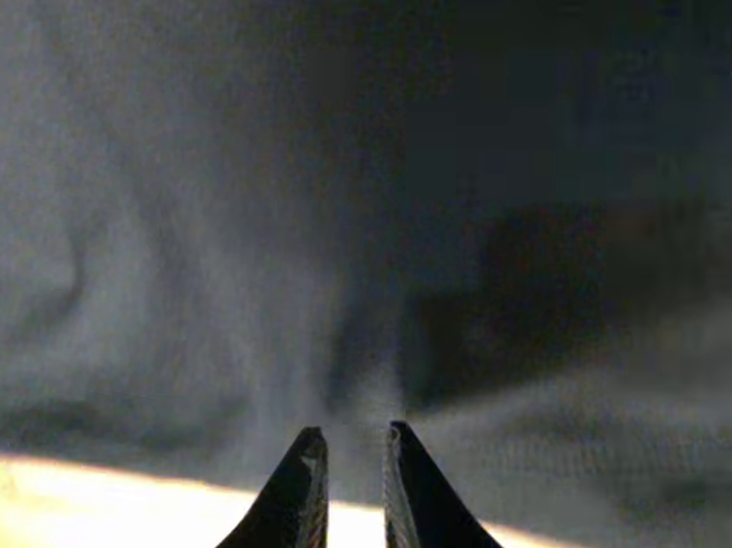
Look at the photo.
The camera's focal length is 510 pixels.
(1) Please state the horizontal and vertical adjustment that aligns the gripper's axis with the dark fabric at [191, 188]. Report lengths in centimetres. Just the number. Count right and down as positive.
Solution: (-3.1, -4.7)
(2) find the forward offset of the dark fabric at [191, 188] from the fingertips along the gripper's axis
Report lengths in centimetres. Just the number.
Solution: 2.3
